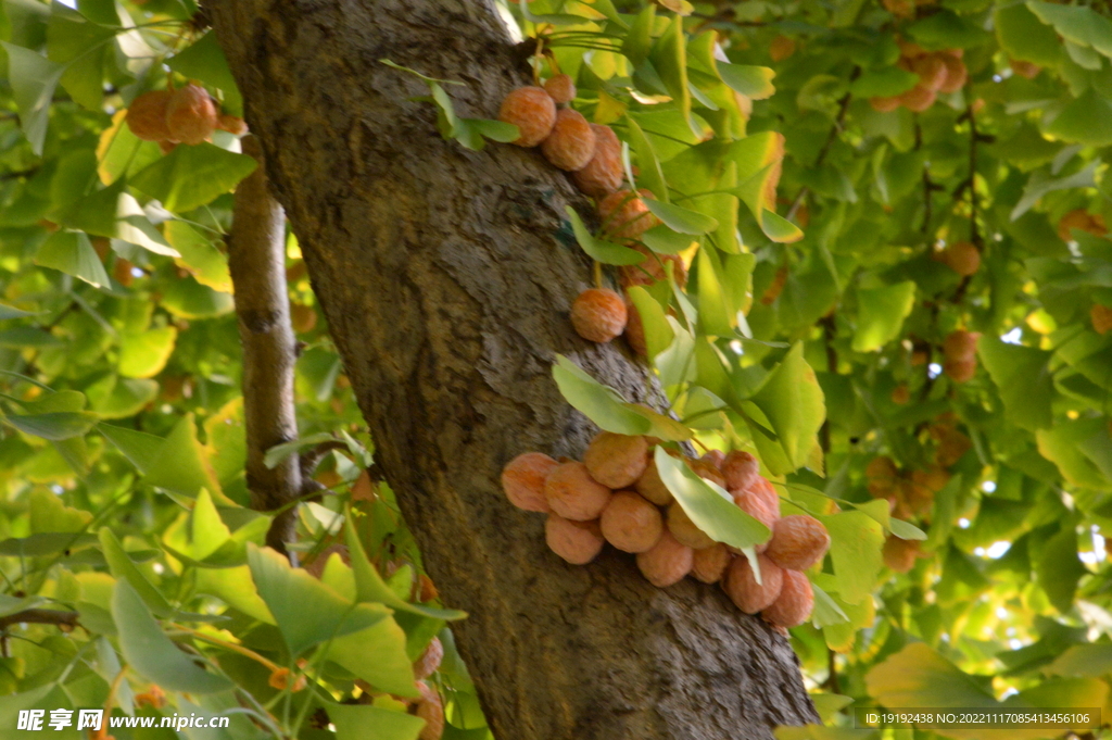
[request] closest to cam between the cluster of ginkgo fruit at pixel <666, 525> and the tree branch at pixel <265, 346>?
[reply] the cluster of ginkgo fruit
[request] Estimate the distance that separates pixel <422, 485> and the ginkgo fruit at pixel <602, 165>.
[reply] Just about 15.1 cm.
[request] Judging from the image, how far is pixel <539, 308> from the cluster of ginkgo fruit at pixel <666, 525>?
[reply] About 9.5 cm apart.
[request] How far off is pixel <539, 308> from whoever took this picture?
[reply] 53.6 cm, roughly.
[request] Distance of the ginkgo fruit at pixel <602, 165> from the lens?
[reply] Roughly 58.6 cm.
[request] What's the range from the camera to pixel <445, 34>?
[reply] I'd say 59.0 cm.
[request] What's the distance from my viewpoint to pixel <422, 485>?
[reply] I'd say 52.9 cm.
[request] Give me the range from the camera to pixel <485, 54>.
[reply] 59.5 cm or so.
